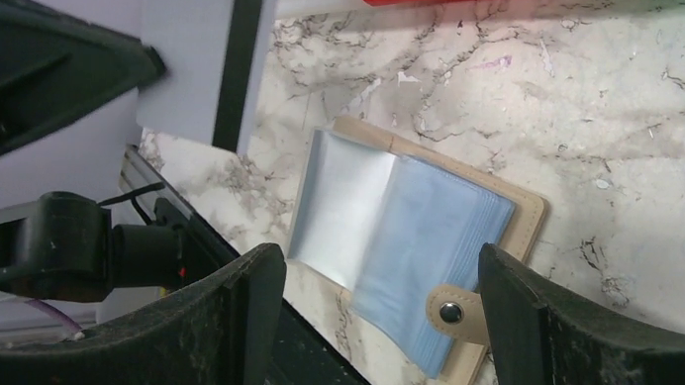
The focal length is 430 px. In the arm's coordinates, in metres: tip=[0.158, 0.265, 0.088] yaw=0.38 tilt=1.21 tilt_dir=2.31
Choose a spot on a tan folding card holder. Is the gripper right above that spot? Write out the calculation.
Tan folding card holder: pixel (466, 355)
Going straight down, the gripper lands at: (495, 261)
Offset right in the image ≈ -0.016 m
Offset up in the image ≈ -0.043 m
Image right, in the arm's axes = (cos(yaw), sin(yaw)) = (cos(0.38), sin(0.38)) = (0.929, 0.371)
Image up, in the arm's axes = (-sin(yaw), cos(yaw)) = (-0.371, 0.929)
Move = offset right * image right + offset up * image up = -0.016 * (0.929, 0.371) + (-0.043) * (-0.371, 0.929) = (0.001, -0.046) m
Goal = tip + move = (0.158, 0.265) + (0.001, -0.046) = (0.159, 0.219) m
Distance to move = sqrt(0.001^2 + (-0.046)^2) = 0.046 m
Lined up (within 0.02 m)? 0.046 >= 0.02, so no
